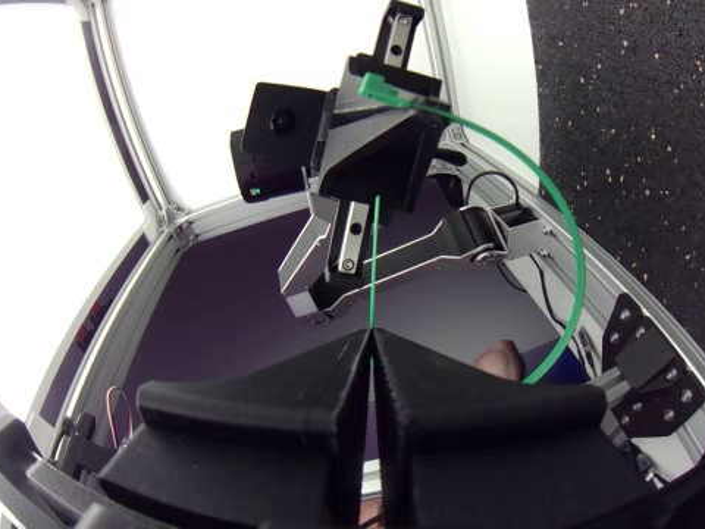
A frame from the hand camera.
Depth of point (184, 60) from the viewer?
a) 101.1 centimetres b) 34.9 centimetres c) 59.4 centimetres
c)

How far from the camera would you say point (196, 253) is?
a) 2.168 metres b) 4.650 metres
a)

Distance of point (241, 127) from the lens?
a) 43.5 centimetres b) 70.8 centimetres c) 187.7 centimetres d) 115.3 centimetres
b)

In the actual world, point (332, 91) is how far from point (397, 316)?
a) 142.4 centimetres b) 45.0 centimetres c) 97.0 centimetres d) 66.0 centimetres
a)

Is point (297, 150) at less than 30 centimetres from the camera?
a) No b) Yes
b)

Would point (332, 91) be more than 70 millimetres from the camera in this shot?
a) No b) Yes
b)

